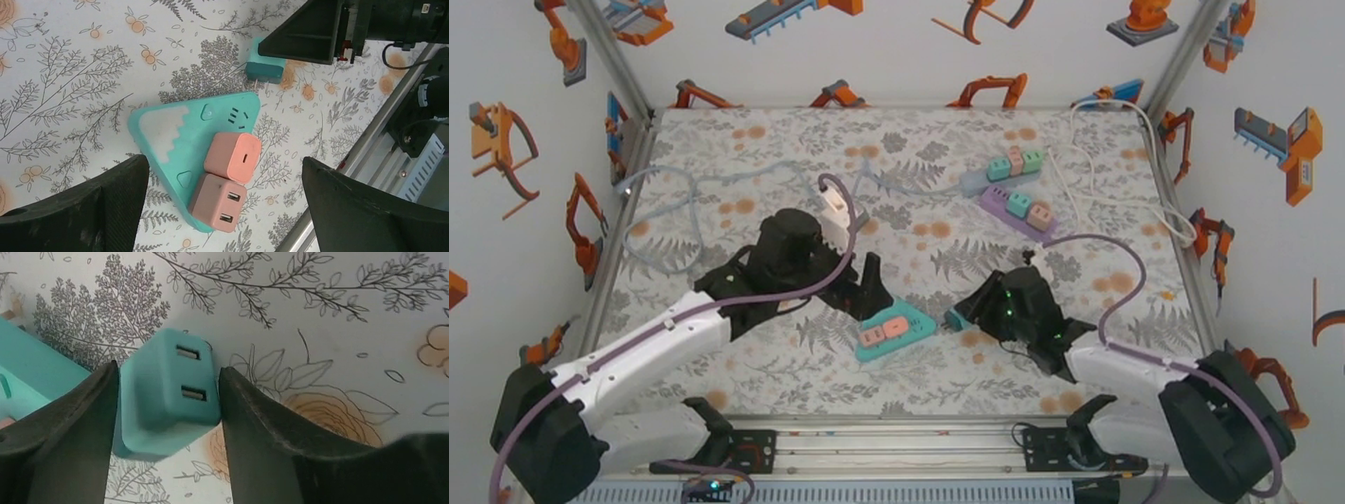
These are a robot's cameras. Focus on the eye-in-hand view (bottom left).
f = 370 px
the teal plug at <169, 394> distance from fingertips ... 0.8 inches
